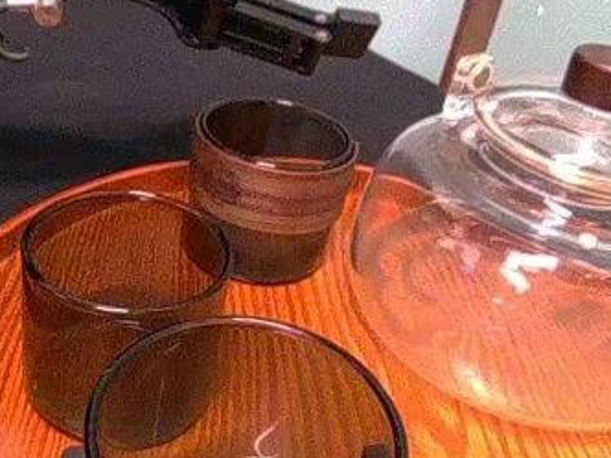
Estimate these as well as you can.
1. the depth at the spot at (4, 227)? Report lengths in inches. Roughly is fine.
12 in from the camera.
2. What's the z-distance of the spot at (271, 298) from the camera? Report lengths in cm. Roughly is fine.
Around 32 cm.
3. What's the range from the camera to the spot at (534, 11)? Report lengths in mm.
Depth: 529 mm.
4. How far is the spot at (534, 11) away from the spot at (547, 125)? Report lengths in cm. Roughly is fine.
29 cm
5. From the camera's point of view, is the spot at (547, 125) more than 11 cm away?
Yes.
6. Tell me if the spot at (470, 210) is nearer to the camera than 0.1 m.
No.
